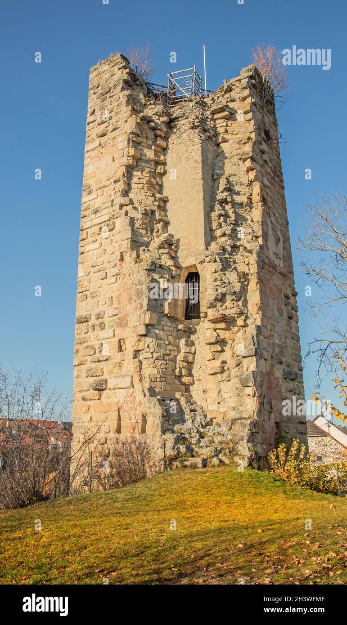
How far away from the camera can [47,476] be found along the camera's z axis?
8.69m

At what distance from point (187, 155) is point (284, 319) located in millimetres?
4739

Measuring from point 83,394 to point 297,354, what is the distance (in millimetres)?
5622

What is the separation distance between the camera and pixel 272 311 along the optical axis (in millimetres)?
11656

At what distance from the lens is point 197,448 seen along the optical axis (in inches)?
378

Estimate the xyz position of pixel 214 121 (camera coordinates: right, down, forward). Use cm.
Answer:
(105, -490, 1271)

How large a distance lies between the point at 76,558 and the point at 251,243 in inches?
321

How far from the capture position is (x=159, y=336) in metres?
10.6

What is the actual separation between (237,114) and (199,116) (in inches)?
42.6

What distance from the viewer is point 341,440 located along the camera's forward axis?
31.9 meters

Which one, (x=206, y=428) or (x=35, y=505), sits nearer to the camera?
(x=35, y=505)

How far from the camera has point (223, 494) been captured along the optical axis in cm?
758

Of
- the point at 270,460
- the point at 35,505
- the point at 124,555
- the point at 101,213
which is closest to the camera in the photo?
the point at 124,555

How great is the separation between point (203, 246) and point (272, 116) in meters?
5.41

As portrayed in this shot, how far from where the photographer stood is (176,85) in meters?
14.3

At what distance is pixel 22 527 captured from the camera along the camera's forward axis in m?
6.11

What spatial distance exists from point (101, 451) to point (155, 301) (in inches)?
133

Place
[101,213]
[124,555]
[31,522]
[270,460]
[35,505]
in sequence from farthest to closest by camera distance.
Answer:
1. [101,213]
2. [270,460]
3. [35,505]
4. [31,522]
5. [124,555]

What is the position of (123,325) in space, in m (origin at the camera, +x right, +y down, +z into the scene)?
(-1.08, 0.29, 10.83)

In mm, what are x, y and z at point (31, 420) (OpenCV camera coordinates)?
(-2735, 2082, 9555)

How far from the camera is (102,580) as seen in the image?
13.8 feet

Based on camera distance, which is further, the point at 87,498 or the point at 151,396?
the point at 151,396
